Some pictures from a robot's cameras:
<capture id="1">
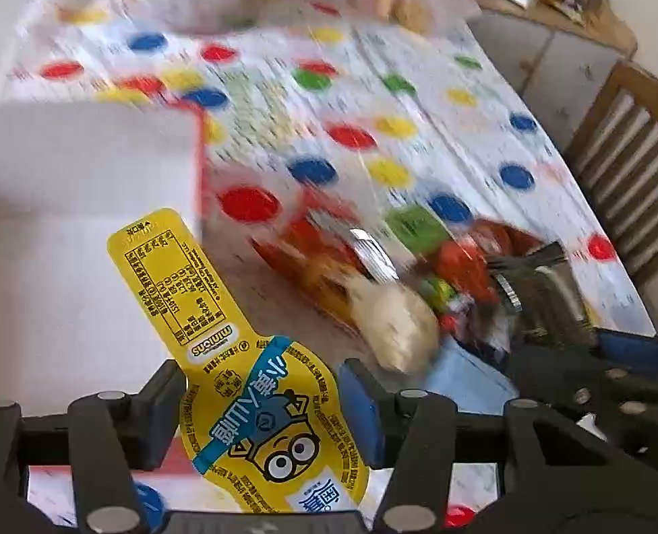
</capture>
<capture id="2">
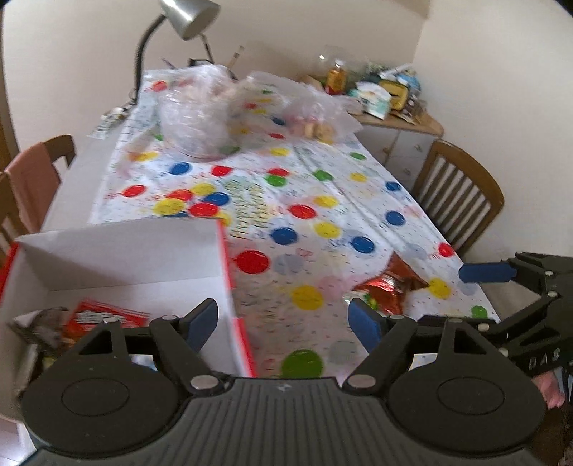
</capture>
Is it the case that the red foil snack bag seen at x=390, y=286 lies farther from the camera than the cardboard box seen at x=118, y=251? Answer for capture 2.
Yep
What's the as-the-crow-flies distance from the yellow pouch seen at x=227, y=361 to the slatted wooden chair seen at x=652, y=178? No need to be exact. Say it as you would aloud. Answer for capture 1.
One hundred twenty centimetres
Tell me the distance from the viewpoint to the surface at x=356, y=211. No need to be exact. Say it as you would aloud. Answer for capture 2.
Fifty-one centimetres
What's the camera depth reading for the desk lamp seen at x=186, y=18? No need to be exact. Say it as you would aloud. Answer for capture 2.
Forty-seven centimetres
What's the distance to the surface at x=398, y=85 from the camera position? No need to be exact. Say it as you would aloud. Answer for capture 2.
Ninety-six centimetres
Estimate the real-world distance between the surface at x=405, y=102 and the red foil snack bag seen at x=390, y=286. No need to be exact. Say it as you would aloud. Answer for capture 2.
One hundred six centimetres
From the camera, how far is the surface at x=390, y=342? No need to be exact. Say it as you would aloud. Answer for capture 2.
Eight centimetres
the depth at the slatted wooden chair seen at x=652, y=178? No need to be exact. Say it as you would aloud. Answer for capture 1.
One hundred one centimetres
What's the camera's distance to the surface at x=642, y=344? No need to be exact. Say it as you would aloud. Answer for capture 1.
Seventeen centimetres
